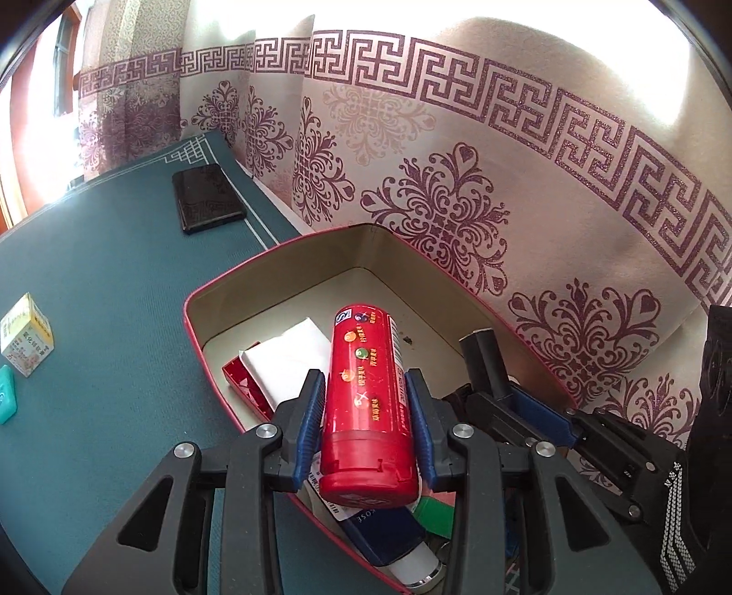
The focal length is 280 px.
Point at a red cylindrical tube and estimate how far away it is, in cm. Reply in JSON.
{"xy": [367, 463], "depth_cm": 8.1}
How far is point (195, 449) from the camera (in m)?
0.07
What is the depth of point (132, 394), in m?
0.15
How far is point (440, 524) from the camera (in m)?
0.12
